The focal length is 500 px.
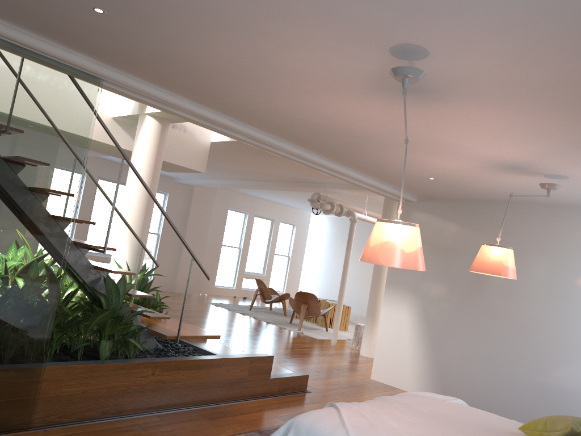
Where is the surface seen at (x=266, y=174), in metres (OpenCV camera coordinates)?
(-0.42, -0.78, 8.89)

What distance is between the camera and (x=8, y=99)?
291 centimetres

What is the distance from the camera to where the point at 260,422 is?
4.04m

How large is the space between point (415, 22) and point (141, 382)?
3136 millimetres

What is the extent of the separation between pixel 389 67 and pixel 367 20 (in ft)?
1.54

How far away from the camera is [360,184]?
5.68m

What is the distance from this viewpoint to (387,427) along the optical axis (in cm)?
257

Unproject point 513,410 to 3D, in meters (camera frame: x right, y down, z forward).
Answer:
(2.31, 1.98, 5.20)

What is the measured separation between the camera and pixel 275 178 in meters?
9.26

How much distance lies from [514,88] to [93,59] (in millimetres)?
2454

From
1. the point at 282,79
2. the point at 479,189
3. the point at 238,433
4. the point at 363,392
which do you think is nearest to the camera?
the point at 282,79

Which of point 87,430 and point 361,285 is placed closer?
point 87,430

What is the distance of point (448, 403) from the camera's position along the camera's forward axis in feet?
10.9

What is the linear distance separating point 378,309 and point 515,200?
3143mm

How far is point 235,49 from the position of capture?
8.52 ft

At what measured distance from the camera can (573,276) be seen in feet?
16.6

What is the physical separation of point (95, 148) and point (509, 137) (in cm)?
496

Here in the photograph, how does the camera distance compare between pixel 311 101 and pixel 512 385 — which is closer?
pixel 311 101

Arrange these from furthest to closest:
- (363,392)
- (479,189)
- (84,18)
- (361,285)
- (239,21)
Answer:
(361,285)
(363,392)
(479,189)
(84,18)
(239,21)

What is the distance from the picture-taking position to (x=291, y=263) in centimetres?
1548

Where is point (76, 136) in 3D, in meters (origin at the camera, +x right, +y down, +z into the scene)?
(-1.37, -0.52, 3.22)

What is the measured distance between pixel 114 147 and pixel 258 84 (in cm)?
352
